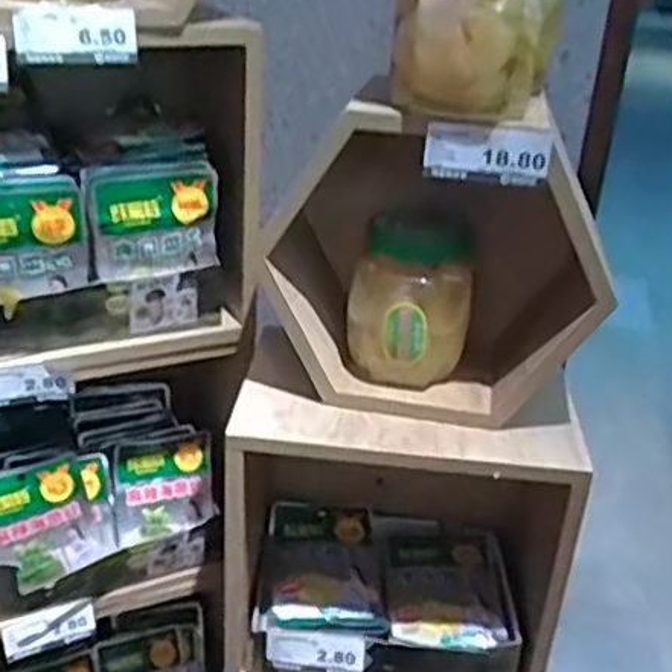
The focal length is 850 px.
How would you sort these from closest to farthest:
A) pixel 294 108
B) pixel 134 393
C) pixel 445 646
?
1. pixel 445 646
2. pixel 294 108
3. pixel 134 393

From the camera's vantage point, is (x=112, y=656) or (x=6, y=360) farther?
(x=112, y=656)

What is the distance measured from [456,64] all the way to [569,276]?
0.183m

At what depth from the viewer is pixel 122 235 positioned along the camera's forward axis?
2.385 feet

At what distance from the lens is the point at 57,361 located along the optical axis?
0.755m

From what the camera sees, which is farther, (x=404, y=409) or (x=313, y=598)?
(x=313, y=598)

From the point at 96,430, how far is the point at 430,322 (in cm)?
45.4

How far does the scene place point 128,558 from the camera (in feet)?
2.908

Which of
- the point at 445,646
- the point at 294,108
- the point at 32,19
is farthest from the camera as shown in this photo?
the point at 294,108

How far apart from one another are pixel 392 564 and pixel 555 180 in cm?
46.1

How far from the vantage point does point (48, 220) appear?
0.689 metres

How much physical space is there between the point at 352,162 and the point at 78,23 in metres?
0.251

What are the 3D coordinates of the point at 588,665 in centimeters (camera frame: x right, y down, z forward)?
(55.0, 71.5, 188.4)

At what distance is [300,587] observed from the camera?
0.857m

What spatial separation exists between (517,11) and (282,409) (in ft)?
1.194

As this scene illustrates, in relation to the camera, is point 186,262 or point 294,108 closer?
point 186,262

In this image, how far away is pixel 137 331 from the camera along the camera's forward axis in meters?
0.783

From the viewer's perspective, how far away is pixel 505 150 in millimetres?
603

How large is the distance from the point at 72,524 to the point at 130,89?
442 millimetres

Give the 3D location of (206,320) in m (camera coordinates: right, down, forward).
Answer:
(-0.125, -0.015, 0.818)

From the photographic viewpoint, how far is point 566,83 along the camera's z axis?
2.562 ft

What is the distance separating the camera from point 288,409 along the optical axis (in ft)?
2.386

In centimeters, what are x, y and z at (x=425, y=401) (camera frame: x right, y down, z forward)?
(7.6, 5.5, 72.4)
